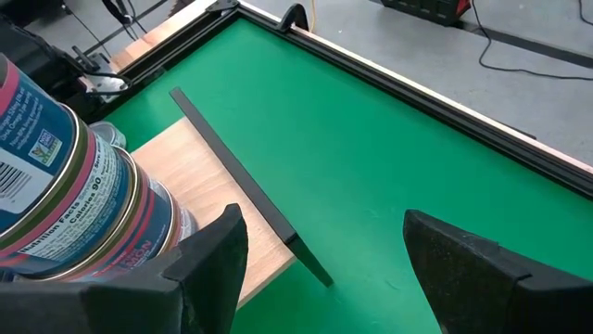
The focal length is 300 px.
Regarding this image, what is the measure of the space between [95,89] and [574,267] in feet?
2.458

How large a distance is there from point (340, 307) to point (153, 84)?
22.53 inches

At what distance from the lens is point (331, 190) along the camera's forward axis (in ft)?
1.359

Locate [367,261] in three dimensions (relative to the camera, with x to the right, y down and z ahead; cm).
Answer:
(7.8, 10.9, 35.5)

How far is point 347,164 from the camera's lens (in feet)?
1.408

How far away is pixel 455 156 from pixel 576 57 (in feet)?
5.760

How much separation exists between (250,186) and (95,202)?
9.9 centimetres

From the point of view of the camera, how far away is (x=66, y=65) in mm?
493

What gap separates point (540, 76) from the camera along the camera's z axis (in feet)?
4.979

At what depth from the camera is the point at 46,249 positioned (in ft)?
0.455

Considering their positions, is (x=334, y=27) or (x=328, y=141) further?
(x=334, y=27)

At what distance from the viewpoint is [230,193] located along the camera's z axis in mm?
260

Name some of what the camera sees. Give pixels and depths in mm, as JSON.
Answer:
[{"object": "dark strip", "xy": [243, 181], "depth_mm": 226}]

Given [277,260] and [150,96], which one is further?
[150,96]

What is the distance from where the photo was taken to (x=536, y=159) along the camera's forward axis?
1.176 ft

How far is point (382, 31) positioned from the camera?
6.457 ft

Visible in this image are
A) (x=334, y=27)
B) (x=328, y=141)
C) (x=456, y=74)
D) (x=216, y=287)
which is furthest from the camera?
(x=334, y=27)

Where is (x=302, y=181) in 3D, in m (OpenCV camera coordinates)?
(0.002, 0.018, 0.432)
